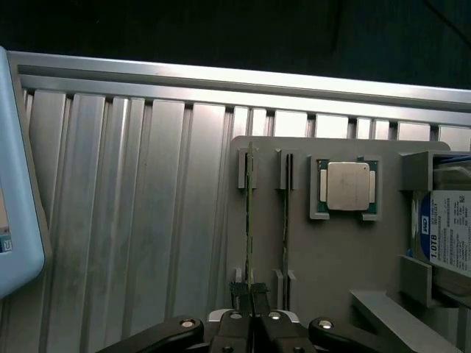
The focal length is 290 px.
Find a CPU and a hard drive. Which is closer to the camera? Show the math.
CPU: pixel (347, 186), depth ≈ 25.5 cm
Hard drive: pixel (450, 235), depth ≈ 21.1 cm
Depths: 21.1 < 25.5
Closer to the camera: hard drive
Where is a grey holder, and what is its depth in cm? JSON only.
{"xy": [331, 257], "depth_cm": 26.6}
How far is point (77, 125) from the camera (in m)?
0.282
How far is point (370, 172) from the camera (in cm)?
25.7
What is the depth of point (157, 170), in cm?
28.1
